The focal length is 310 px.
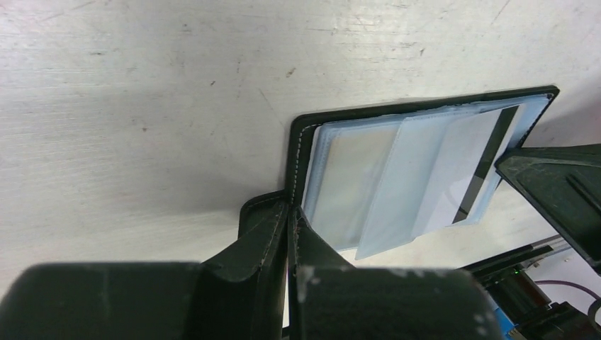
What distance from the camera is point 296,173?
13.6 centimetres

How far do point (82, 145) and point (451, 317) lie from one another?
0.110m

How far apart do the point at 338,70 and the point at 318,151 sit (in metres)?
0.036

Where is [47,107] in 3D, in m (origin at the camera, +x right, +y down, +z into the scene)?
(-0.071, -0.019, 0.086)

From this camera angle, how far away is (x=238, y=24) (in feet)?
0.291

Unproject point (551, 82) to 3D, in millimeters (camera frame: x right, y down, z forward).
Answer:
(139, -50, 167)

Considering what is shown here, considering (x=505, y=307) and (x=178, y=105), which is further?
(x=505, y=307)

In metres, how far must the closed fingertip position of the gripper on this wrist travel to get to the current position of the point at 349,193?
0.033

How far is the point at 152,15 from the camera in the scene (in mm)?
79

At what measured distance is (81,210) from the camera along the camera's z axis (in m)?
0.114

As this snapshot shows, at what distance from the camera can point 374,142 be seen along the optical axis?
14.1 cm

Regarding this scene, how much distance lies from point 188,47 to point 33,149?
5.7cm

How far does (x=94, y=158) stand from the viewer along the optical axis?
0.101m

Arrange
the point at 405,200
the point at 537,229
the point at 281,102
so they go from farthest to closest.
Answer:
the point at 537,229 → the point at 405,200 → the point at 281,102

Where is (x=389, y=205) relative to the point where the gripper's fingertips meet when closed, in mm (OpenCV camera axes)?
(58, 2, 29)

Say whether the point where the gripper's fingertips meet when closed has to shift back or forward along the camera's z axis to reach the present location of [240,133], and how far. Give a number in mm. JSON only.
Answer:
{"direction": "back", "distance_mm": 34}

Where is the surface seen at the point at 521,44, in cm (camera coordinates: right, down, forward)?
(10.1, -5.9, 13.7)

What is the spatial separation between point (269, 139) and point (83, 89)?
2.47 inches

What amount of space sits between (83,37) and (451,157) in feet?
0.557

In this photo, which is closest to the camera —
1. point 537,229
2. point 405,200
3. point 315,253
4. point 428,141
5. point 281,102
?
point 315,253

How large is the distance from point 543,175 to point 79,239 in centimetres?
23.7

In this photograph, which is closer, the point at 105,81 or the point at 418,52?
the point at 105,81

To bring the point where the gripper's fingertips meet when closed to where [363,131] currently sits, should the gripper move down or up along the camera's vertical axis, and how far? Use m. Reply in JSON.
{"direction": "up", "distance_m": 0.035}

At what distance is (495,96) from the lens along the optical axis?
0.154m

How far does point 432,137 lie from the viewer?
0.153 m

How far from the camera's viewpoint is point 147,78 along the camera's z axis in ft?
0.295

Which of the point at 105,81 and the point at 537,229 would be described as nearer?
the point at 105,81
